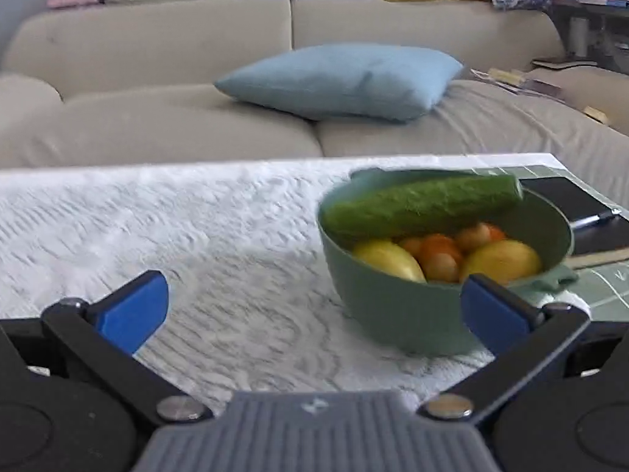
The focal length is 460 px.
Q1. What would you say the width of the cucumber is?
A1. 4.1 centimetres

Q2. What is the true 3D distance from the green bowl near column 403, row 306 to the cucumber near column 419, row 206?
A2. 8.8 centimetres

